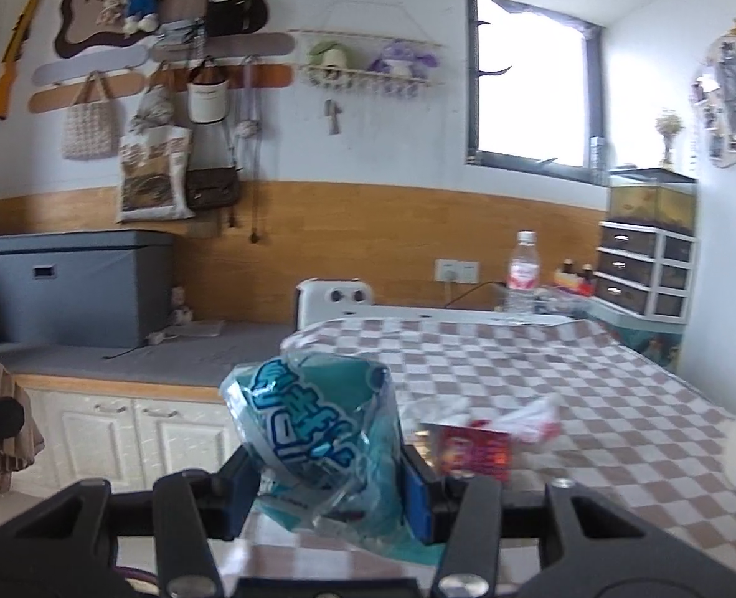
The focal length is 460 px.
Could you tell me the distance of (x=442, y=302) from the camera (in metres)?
1.785

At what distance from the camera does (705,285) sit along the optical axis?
3.981 feet

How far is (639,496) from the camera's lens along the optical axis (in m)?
0.369

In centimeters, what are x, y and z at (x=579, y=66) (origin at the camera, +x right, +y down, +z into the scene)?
(97.6, -107.5, 177.4)

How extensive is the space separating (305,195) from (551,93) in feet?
3.852

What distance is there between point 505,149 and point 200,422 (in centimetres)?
153.5

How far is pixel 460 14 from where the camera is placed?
1.611 meters

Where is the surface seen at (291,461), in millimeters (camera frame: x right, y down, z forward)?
(-20, 43, 116)

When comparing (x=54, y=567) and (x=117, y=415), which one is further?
(x=117, y=415)

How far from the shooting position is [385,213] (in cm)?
172.0

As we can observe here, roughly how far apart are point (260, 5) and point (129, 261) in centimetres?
111.6

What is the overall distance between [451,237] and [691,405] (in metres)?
1.243

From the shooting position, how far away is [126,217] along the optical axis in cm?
155.0

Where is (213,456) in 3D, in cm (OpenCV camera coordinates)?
(-44.4, 45.4, 123.6)

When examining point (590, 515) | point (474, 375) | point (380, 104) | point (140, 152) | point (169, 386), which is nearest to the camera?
point (590, 515)

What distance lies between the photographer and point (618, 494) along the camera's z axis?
14.78 inches

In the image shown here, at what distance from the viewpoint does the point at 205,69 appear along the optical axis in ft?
5.014

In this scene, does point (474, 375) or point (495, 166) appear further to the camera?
point (495, 166)

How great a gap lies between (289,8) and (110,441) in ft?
5.528

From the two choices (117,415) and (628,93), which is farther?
(628,93)

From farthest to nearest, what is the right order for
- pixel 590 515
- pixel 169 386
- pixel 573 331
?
1. pixel 169 386
2. pixel 573 331
3. pixel 590 515

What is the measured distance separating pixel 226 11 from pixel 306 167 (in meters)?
0.700

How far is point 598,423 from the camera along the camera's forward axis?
21.09 inches
